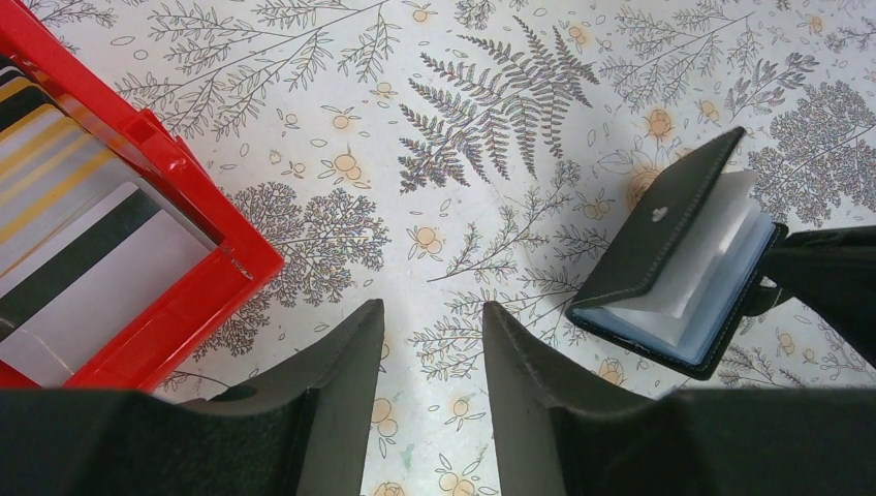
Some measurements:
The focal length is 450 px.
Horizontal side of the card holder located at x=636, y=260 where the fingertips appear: left
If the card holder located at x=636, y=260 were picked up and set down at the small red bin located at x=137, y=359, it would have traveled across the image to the left.
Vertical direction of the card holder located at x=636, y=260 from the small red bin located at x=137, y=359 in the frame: up
